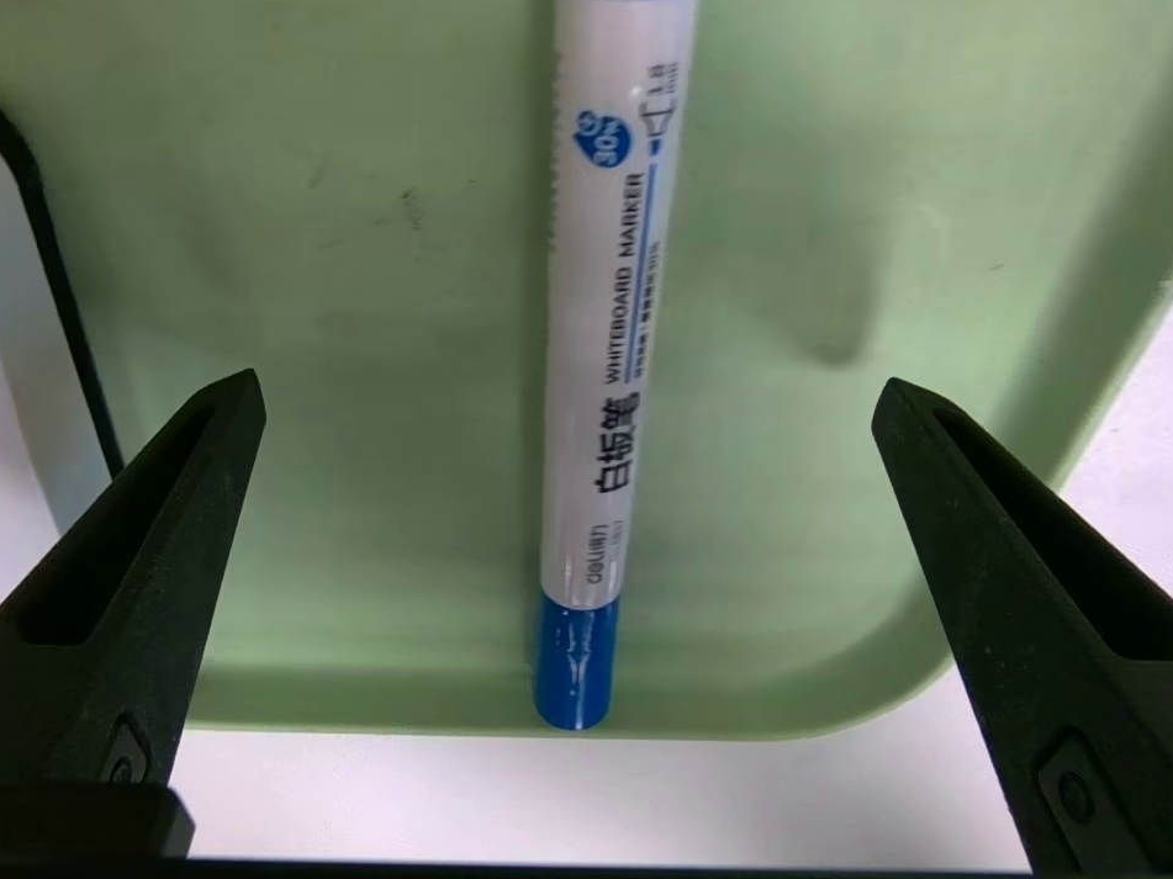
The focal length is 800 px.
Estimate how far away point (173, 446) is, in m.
0.099
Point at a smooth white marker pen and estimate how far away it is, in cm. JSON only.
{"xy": [624, 30], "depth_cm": 8.9}
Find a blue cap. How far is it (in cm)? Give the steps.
Location: (575, 642)
Opposite edges: (536, 659), (612, 666)
Size in pixels = sqrt((612 - 536)**2 + (666 - 659)**2) = 76 px
True size ~ 1.5 cm
Distance from the camera = focal length * true size / size in pixels = 800 * 1.5 / 76 = 15.8 cm
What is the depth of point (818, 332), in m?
0.129
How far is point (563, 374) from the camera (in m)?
0.120
